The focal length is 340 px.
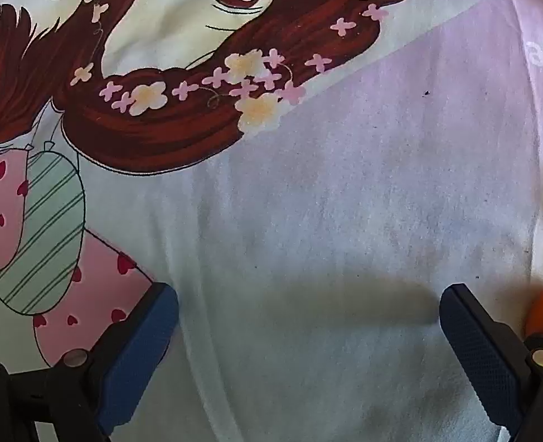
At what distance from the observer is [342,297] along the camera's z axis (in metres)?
0.117

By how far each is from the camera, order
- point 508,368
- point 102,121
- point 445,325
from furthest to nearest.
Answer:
point 102,121
point 445,325
point 508,368

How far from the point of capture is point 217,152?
0.410 ft

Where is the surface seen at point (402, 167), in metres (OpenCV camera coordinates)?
(0.049, -0.020, 0.120)

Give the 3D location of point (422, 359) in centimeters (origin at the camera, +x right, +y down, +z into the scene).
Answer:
(5.6, 5.4, 11.3)

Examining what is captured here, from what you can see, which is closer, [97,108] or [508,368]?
[508,368]

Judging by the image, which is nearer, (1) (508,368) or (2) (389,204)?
(1) (508,368)

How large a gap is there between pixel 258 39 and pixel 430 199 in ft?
0.315

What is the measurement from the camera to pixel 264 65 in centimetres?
12.7

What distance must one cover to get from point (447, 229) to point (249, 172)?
78mm

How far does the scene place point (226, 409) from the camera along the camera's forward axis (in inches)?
4.50

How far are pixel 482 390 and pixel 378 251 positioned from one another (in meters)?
0.061

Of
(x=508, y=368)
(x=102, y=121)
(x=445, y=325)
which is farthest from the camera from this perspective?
(x=102, y=121)

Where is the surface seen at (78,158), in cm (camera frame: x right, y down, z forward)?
(-8.3, -2.5, 12.8)

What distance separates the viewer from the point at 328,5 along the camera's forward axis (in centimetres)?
12.9

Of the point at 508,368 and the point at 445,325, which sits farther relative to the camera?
the point at 445,325

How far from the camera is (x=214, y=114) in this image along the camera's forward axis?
0.127 metres

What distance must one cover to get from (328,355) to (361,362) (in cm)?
1.3

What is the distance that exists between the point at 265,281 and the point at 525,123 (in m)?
0.132

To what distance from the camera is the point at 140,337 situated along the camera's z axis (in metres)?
0.088

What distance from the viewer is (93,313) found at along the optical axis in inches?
4.72

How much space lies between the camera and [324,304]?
117 millimetres
